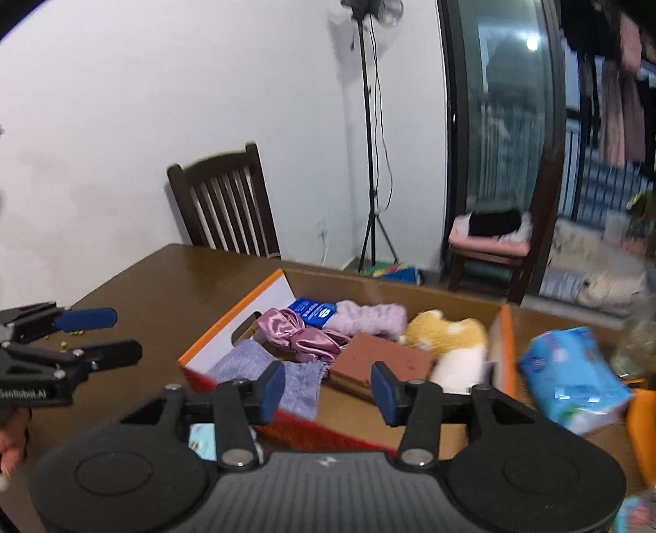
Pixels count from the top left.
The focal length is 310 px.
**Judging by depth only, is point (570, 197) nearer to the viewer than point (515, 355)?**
No

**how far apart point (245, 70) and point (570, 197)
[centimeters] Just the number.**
327.1

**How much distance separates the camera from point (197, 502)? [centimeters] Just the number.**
4.0

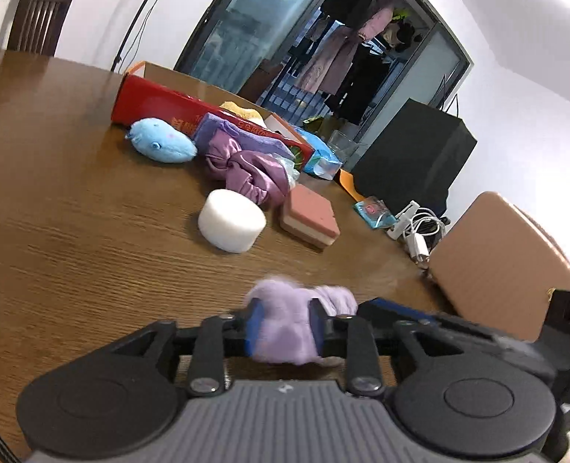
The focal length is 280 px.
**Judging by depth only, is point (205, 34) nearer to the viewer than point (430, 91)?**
Yes

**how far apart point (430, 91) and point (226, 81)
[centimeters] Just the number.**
196.5

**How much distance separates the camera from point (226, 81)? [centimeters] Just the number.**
187.6

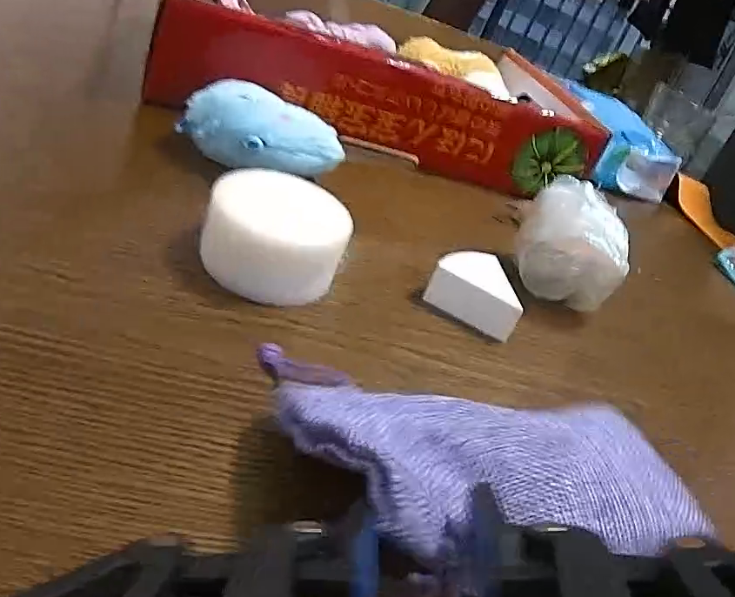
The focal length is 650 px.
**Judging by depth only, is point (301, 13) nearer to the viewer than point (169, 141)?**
No

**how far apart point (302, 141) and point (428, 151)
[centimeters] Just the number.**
12.5

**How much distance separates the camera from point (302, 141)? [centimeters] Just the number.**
33.0

